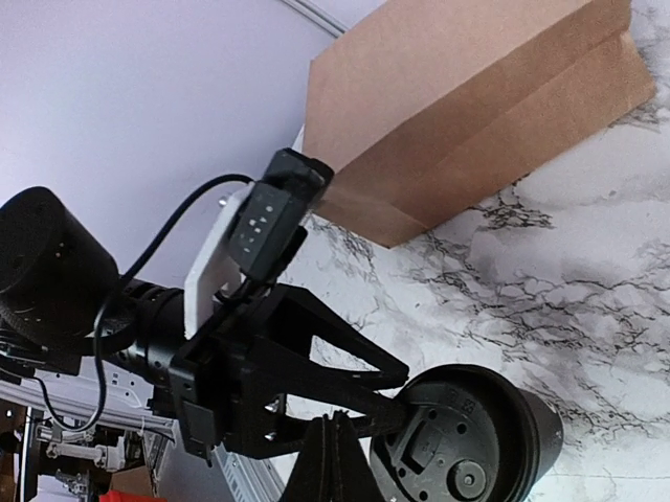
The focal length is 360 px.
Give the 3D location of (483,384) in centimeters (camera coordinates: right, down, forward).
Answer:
(7.1, 6.1, 14.4)

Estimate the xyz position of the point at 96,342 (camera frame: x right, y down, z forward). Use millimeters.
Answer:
(-113, 46, 149)

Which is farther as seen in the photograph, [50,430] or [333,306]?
[50,430]

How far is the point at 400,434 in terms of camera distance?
15.7cm

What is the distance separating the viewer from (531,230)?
259 millimetres

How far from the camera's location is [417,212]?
1.062ft

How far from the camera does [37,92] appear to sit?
472mm

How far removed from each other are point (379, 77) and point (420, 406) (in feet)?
0.905

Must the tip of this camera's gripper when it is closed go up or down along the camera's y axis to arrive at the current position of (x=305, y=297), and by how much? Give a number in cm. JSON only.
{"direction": "up", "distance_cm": 2.5}

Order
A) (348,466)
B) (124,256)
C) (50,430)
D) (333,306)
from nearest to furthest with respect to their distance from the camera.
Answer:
(348,466), (333,306), (124,256), (50,430)

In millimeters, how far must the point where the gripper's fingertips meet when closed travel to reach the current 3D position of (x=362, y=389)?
63

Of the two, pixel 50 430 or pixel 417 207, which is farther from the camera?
pixel 50 430

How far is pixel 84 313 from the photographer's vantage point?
0.141m

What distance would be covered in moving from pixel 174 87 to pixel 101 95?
144 mm

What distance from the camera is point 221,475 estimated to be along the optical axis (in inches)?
20.07

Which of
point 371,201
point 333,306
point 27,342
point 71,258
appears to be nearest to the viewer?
point 71,258

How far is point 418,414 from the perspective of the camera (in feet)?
0.507

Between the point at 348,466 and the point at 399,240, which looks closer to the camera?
the point at 348,466

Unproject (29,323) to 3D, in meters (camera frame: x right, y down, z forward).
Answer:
(-0.137, 0.035, 0.126)

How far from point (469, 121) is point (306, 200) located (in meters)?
0.172

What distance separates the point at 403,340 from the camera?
1.079 feet

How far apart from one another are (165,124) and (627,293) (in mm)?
718

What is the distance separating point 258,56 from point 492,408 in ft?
2.436

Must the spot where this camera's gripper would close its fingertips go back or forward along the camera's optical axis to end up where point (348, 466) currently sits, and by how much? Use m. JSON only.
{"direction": "back", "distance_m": 0.027}

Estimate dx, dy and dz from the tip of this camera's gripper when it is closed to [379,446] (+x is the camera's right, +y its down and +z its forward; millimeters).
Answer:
(26, 48, 68)

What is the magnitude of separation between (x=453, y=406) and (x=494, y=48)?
0.690 feet

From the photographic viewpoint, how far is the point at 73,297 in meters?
0.133
